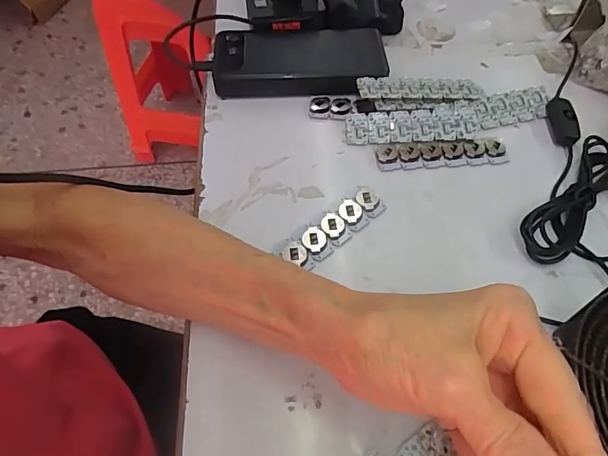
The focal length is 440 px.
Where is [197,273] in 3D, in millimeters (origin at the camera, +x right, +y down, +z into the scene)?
(-58, 25, 245)

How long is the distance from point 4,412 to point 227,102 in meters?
0.282

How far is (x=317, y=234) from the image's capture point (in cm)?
31.1

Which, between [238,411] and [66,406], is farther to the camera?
[66,406]

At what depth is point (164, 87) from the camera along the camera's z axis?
159.7cm

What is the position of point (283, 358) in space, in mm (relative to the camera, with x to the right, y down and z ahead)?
(-12, 79, 266)

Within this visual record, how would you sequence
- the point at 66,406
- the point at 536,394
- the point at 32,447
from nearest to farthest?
the point at 536,394 < the point at 32,447 < the point at 66,406

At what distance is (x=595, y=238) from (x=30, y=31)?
2.368 metres

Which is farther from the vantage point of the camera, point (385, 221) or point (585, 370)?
point (385, 221)

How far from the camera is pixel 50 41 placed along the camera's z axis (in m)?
1.962

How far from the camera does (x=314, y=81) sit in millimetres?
392

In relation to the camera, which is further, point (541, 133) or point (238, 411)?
point (541, 133)

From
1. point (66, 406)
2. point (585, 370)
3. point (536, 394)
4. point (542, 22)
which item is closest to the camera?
point (536, 394)

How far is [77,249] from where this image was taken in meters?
0.278

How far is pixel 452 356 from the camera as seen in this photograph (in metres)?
0.163

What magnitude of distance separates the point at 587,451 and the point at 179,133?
1321 mm

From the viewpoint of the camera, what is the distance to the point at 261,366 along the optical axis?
264 millimetres

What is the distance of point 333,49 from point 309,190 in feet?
0.551

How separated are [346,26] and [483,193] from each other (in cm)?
21.3

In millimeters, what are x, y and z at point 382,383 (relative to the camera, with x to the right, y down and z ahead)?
(32, 63, 178)

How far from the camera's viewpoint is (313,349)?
0.203 metres

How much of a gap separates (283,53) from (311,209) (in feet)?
0.604

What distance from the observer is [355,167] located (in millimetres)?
353
